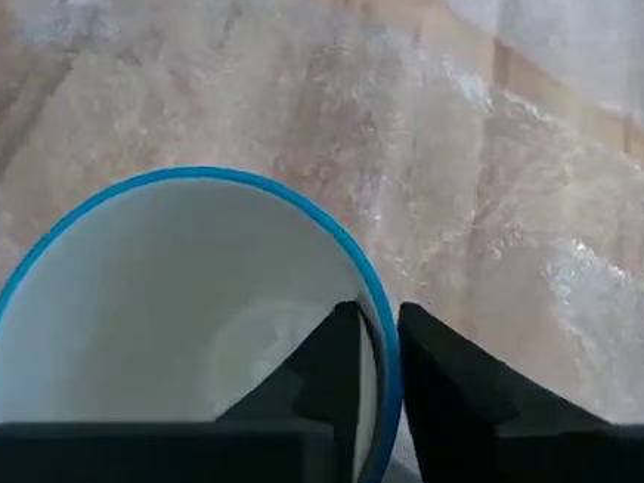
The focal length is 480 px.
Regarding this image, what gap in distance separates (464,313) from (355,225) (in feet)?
0.219

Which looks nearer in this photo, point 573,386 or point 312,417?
point 312,417

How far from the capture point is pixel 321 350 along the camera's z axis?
8.0 cm

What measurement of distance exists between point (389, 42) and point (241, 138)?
0.364ft

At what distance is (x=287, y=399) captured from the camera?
0.207 feet

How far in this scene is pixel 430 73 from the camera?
278 millimetres

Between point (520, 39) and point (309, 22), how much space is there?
0.436 feet

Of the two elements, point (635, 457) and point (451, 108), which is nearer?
point (635, 457)

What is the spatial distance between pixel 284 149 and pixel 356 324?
0.551ft

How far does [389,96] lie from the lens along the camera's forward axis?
26.8 centimetres

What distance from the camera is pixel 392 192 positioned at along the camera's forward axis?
0.243 meters

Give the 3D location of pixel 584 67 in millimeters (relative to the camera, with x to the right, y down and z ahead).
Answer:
(164, -109, 291)

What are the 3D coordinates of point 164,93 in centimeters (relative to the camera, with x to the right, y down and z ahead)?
(-8.3, -7.8, 25.5)

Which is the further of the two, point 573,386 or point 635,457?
point 573,386

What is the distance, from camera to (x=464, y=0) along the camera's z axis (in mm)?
306

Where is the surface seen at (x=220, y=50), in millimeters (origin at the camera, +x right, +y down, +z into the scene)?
(-57, -107, 270)

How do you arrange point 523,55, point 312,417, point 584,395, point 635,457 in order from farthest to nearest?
point 523,55 → point 584,395 → point 312,417 → point 635,457

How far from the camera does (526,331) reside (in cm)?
22.0

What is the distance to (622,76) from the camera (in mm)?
291

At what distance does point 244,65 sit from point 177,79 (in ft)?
0.120

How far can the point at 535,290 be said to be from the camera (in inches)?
9.01

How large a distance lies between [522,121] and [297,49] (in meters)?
0.135

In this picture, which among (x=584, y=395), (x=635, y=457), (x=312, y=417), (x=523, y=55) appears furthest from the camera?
(x=523, y=55)
